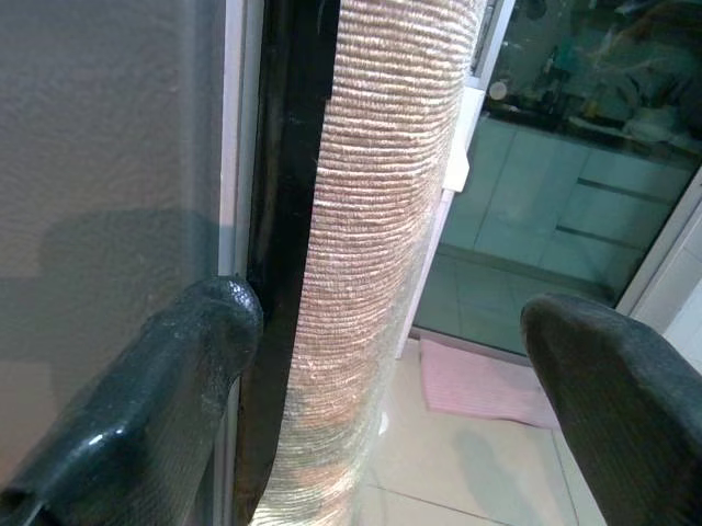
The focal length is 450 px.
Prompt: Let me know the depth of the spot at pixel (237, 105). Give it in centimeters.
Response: Maybe 8.1cm.

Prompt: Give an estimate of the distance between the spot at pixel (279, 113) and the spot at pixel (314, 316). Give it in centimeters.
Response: That's roughly 4.7cm.

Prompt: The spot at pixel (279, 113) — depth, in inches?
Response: Maybe 3.1in.

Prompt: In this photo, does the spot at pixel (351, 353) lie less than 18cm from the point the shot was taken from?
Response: yes

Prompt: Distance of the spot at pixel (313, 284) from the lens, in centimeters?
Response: Depth: 10.1cm.

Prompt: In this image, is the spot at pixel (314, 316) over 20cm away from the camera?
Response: no

